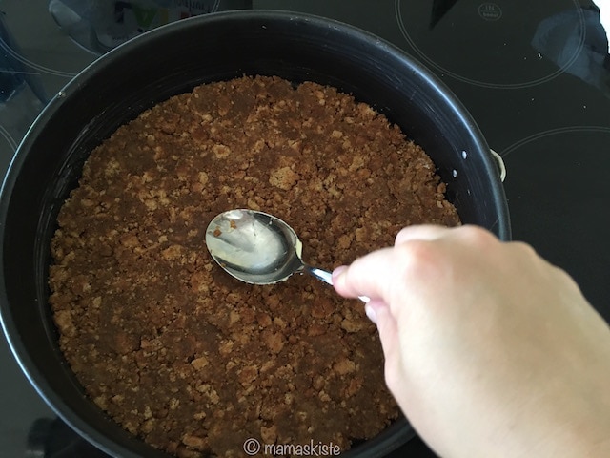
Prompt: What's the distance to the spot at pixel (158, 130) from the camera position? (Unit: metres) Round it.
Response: about 0.62 m

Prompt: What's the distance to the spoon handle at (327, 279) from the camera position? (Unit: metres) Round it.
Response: about 0.55 m

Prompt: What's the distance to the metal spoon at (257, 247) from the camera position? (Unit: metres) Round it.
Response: about 0.58 m

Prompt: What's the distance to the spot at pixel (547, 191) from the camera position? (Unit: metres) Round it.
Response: about 0.61 m

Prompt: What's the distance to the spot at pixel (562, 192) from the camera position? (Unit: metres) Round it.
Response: about 0.61 m

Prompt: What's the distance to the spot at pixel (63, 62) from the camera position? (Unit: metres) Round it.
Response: about 0.63 m

